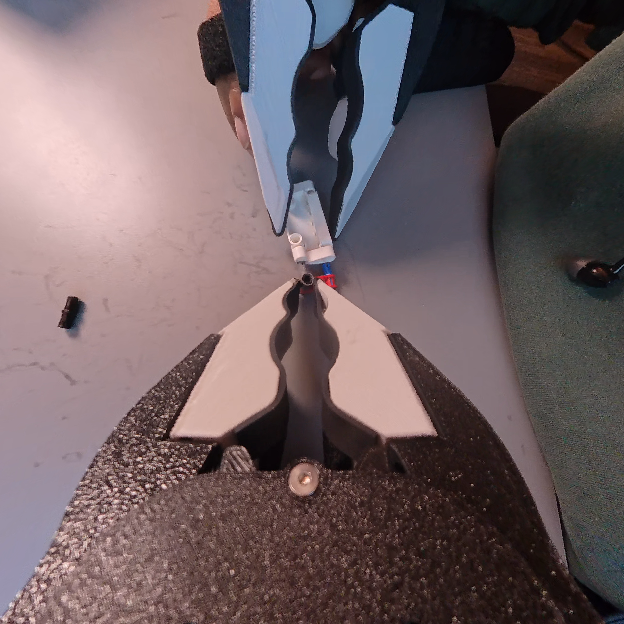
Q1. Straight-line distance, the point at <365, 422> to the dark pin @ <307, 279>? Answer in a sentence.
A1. The point at <365, 422> and the dark pin @ <307, 279> sit about 3.7 inches from each other.

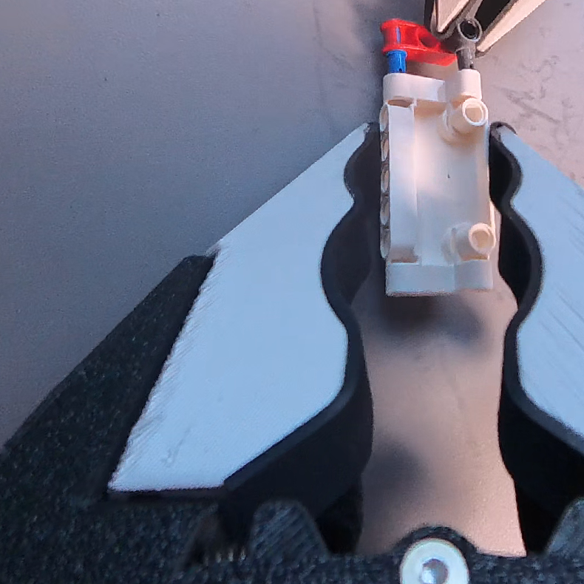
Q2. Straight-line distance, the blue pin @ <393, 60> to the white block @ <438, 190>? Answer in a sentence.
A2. The blue pin @ <393, 60> and the white block @ <438, 190> sit about 1.4 inches from each other.

